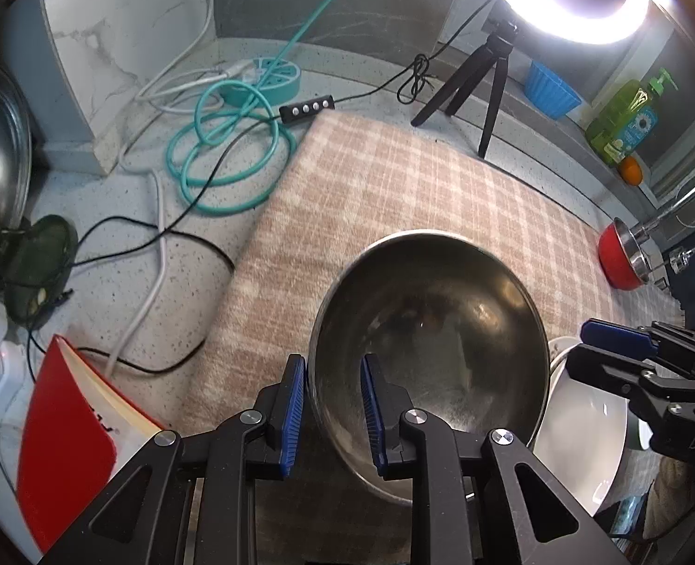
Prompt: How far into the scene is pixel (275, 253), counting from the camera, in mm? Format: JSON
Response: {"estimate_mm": 207}

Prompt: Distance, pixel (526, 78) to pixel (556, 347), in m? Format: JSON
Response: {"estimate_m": 0.464}

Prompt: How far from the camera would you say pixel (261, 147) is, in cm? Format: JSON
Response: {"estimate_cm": 28.5}

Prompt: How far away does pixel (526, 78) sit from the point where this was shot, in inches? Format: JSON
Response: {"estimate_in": 13.3}

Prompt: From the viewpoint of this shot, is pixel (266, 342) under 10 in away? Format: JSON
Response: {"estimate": true}

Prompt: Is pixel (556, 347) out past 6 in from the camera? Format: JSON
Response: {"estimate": true}

